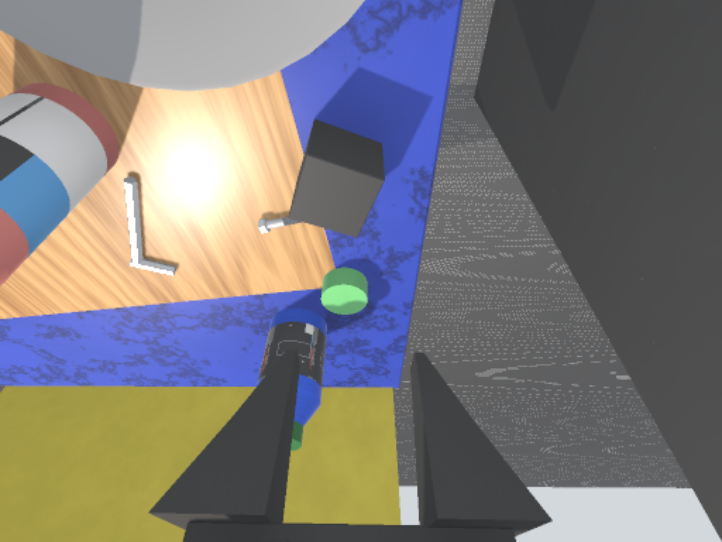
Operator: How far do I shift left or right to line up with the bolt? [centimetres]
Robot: It's 5.8 cm to the left.
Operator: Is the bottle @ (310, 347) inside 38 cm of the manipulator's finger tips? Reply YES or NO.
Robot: YES
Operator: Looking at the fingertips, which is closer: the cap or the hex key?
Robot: Pretty sure it's the cap.
